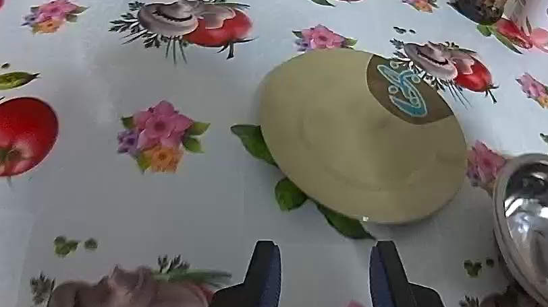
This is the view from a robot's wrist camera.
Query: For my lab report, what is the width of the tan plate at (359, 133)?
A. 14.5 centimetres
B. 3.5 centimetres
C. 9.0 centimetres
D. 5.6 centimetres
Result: A
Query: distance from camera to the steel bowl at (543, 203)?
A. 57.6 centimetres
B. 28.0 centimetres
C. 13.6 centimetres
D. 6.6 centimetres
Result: B
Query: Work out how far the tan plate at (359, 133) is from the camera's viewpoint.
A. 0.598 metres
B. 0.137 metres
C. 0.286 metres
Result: C
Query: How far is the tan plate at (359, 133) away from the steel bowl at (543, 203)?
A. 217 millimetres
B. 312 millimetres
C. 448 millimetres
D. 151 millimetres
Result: D
